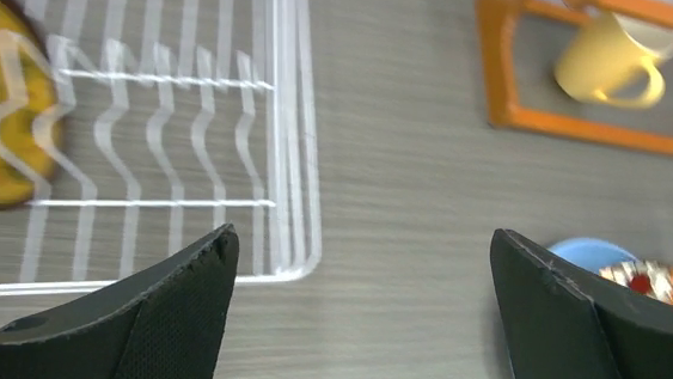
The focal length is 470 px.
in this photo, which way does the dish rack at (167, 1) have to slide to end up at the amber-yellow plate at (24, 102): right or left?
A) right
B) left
B
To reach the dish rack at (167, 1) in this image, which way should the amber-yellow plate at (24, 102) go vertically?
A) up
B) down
A
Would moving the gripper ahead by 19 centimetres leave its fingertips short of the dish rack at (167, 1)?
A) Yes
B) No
A
